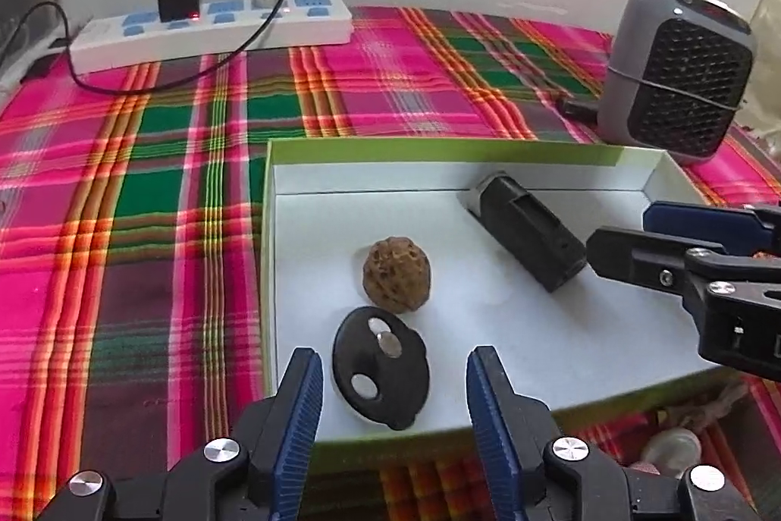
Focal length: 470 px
Width of the brown walnut please. Give it in cm. A rough figure will do. -> about 3 cm
I'm trying to figure out if the brown walnut or the black oval fob is closer to the camera. Which? -> the black oval fob
